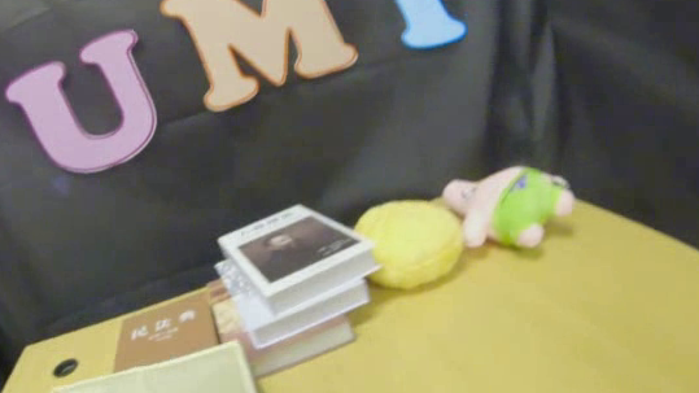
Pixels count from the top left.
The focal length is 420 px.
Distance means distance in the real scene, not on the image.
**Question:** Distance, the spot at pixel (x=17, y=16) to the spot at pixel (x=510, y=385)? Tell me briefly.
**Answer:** approx 118 cm

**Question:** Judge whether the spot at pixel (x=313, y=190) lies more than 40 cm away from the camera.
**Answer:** yes

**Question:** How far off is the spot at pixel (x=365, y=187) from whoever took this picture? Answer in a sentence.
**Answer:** The depth is 106 cm.

